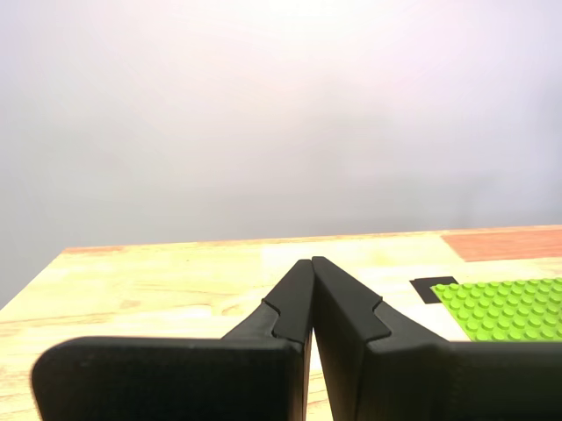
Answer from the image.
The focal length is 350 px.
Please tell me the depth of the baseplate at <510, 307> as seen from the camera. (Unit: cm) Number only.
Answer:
36.3
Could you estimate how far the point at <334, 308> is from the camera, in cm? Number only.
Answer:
7.7
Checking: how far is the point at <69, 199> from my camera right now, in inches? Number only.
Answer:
38.3
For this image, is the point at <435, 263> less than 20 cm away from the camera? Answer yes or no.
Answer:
no
